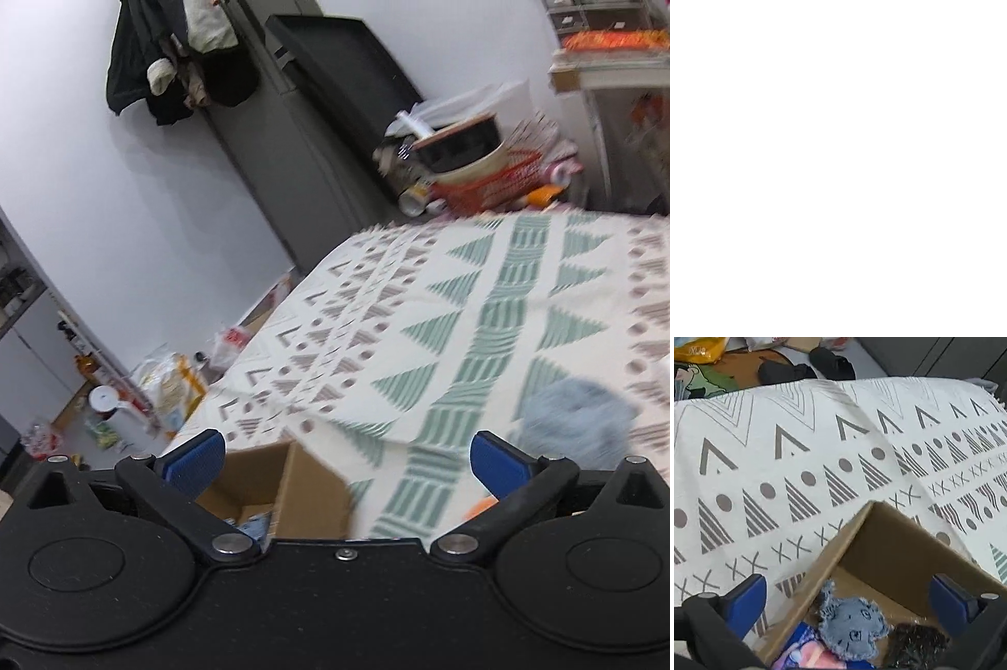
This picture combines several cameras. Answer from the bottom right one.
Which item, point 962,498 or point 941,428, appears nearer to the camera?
point 962,498

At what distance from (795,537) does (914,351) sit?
1285mm

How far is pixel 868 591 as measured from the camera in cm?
28.6

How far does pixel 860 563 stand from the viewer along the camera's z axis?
0.914 ft

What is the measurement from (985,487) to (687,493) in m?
0.379

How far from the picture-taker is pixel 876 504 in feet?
0.762

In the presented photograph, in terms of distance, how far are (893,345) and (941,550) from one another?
1.392m

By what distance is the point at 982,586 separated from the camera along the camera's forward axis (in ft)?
0.749

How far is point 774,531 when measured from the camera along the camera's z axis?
286 millimetres

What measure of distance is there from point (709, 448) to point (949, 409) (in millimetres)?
381

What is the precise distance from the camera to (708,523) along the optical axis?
262 millimetres

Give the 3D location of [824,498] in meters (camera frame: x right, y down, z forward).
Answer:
(-0.016, -0.005, 0.325)

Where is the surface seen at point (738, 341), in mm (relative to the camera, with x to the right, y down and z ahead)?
(-392, -614, 1104)

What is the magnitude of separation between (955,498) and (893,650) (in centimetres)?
23.2

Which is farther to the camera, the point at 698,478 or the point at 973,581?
the point at 698,478

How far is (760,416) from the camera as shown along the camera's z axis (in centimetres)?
34.2

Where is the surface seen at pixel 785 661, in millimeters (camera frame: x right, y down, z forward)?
(-37, 106, 203)

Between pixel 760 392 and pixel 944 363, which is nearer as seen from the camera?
pixel 760 392

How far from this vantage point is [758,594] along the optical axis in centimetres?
12.5

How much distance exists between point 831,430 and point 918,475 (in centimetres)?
12.1

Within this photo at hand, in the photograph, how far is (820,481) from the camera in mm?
333

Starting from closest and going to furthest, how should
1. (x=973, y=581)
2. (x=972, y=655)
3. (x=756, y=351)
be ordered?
(x=972, y=655) < (x=973, y=581) < (x=756, y=351)

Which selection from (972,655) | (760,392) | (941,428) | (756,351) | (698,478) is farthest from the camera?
(756,351)
